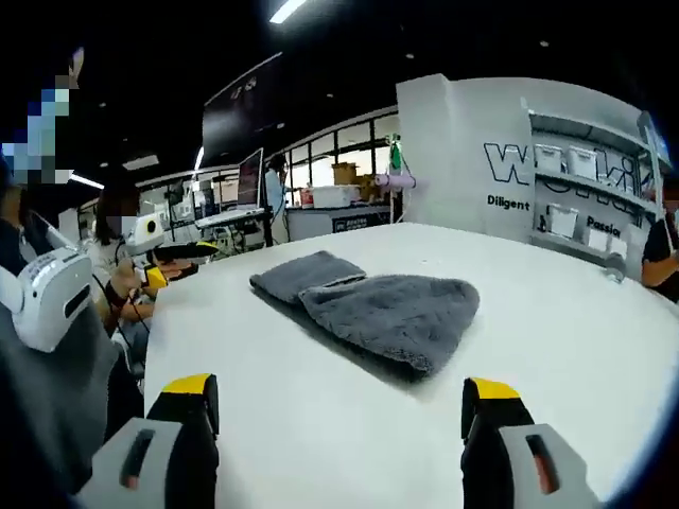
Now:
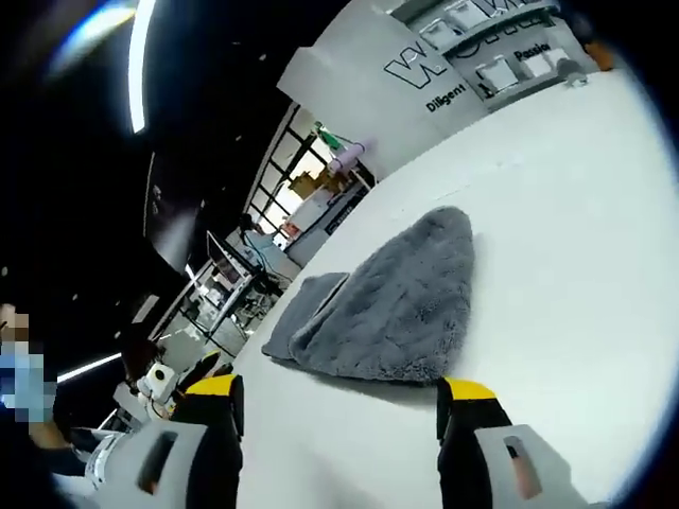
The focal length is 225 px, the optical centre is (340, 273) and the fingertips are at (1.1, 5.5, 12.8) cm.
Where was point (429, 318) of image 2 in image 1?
[434, 339]
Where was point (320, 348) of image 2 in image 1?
[337, 312]
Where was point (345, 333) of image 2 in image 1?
[361, 313]
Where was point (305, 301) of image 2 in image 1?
[320, 268]
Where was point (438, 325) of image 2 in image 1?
[438, 346]
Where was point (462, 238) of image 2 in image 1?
[472, 310]
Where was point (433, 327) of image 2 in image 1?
[435, 345]
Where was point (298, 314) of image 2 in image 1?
[312, 274]
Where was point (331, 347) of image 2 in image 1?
[346, 316]
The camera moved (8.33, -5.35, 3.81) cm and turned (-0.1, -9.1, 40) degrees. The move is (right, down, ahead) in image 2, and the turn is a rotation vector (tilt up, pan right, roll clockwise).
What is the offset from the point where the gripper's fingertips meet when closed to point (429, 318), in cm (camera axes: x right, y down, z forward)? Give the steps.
Match in image 1: (434, 339)
Lens distortion: too large to triangulate
Depth ~ 14.3 cm
Right of the camera ~ 6.0 cm
Down from the camera ~ 3.1 cm
Offset = (right, down, depth) - fingertips = (6.0, 3.1, 14.3) - (1.1, 5.5, 12.8) = (4.9, -2.4, 1.5) cm
If I closed now, would that point be between the fingertips? no
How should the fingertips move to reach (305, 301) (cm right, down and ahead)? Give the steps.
Match in image 1: (320, 268)
Lens distortion: small
With the camera's turn undone = (320, 268) rotated by (0.1, 9.1, -40) degrees = (354, 270)
Shift in x = 354 - 305 = 49 px
Pixels from centre = 354 - 340 = 14 px
Depth = (focal length * move right - pixels from centre * move ahead) / shift = (225 * 8.33 - 14 * 3.81) / 49 = (1874.25 - 53.34) / 49 = 1820.91 / 49 = 37.2 cm
Right of the camera ~ -6.0 cm
Down from the camera ~ 4.7 cm
Offset = (right, down, depth) - fingertips = (-6.0, 4.7, 37.2) - (1.1, 5.5, 12.8) = (-7.1, -0.8, 24.4) cm
If I closed now, would that point be between the fingertips? no
